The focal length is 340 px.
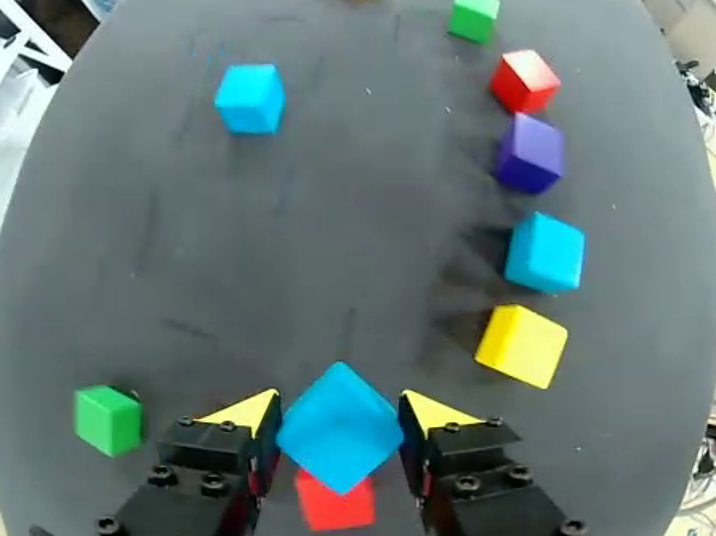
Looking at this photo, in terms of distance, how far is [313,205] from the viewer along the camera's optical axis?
17.8 cm

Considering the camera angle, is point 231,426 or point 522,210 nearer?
point 231,426

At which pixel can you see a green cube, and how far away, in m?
(111, 420), 0.133 m

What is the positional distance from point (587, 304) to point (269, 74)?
8.88 inches

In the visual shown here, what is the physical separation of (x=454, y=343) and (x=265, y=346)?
97mm

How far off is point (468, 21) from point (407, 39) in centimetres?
4.7

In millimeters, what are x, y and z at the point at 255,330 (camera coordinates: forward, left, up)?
(167, 53, -32)

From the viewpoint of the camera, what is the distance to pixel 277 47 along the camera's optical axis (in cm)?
20.1

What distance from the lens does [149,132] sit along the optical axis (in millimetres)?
191

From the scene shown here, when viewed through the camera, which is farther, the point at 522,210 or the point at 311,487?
the point at 522,210

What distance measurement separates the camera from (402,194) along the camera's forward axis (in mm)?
179

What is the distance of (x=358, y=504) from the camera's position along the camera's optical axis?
124mm

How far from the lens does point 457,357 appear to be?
163 mm

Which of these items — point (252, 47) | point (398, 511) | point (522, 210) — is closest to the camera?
point (398, 511)

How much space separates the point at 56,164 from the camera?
0.191 m

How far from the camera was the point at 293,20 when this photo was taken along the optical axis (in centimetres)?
20.6

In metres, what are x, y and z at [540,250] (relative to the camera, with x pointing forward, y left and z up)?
(0.141, -0.086, 0.008)
